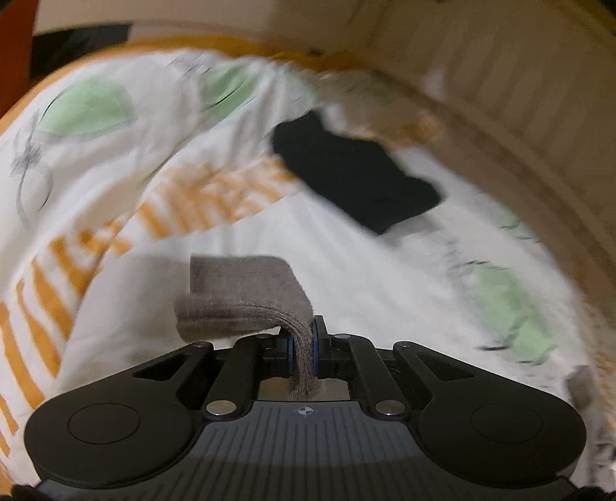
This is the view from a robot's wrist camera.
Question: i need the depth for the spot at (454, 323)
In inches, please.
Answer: Somewhere near 12 inches.

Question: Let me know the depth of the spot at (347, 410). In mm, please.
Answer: Approximately 60 millimetres.

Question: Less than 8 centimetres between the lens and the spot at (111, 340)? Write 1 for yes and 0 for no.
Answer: 0

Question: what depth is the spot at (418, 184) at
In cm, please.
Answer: Depth: 44 centimetres.

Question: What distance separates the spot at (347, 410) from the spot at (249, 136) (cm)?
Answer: That's roughly 40 centimetres.

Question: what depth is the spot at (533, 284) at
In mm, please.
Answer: Roughly 488 millimetres from the viewpoint.

